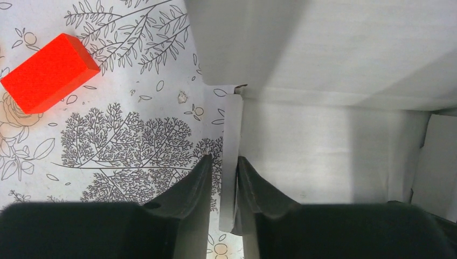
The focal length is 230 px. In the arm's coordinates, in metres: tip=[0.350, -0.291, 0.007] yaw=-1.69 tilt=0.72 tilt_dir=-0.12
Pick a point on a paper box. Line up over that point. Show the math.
Paper box: pixel (323, 135)
Where the gripper would land: (226, 161)
Gap right in the picture ≈ 0.061 m
Gap up in the picture ≈ 0.016 m
Picture right, in the arm's axes = (cos(yaw), sin(yaw)) = (cos(-1.69), sin(-1.69)) = (-0.119, -0.993)
Picture up, in the arm's axes = (-sin(yaw), cos(yaw)) = (0.993, -0.119)
Move = gap right · picture right + gap up · picture up = 0.061 · (-0.119, -0.993) + 0.016 · (0.993, -0.119) = (0.009, -0.062) m
Target = tip + move = (0.350, -0.291) + (0.009, -0.062) = (0.359, -0.353) m
Length of the move = √(0.009² + (-0.062)²) = 0.063 m
Lined up before moving (within 0.02 m)? 0.063 ≥ 0.02, so no
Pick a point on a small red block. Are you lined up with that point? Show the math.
Small red block: pixel (49, 73)
Where the gripper would land: (226, 161)
Gap right in the picture ≈ -0.105 m
Gap up in the picture ≈ 0.054 m
Picture right, in the arm's axes = (cos(yaw), sin(yaw)) = (cos(-1.69), sin(-1.69)) = (-0.119, -0.993)
Picture up, in the arm's axes = (-sin(yaw), cos(yaw)) = (0.993, -0.119)
Move = gap right · picture right + gap up · picture up = -0.105 · (-0.119, -0.993) + 0.054 · (0.993, -0.119) = (0.066, 0.098) m
Target = tip + move = (0.350, -0.291) + (0.066, 0.098) = (0.416, -0.193) m
Length of the move = √(0.066² + 0.098²) = 0.118 m
Lined up (within 0.02 m)? 0.118 ≥ 0.02, so no
